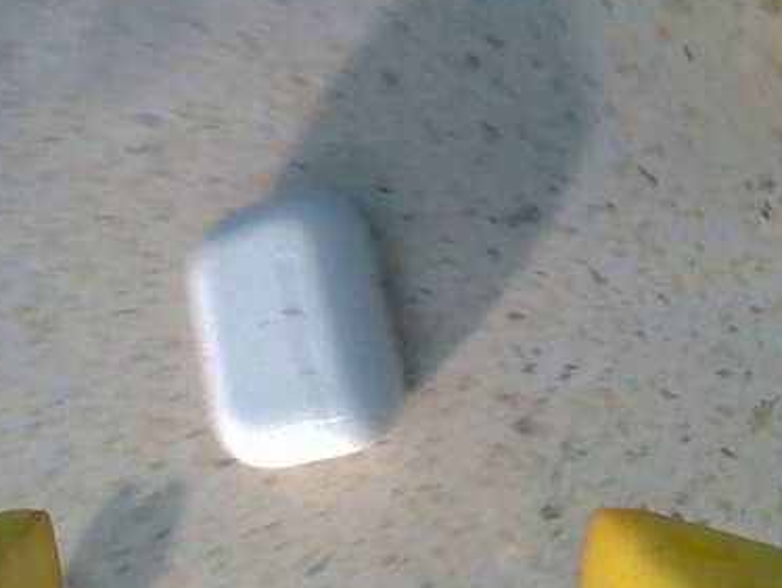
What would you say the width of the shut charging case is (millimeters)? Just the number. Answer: 44
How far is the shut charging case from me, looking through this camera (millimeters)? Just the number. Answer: 173
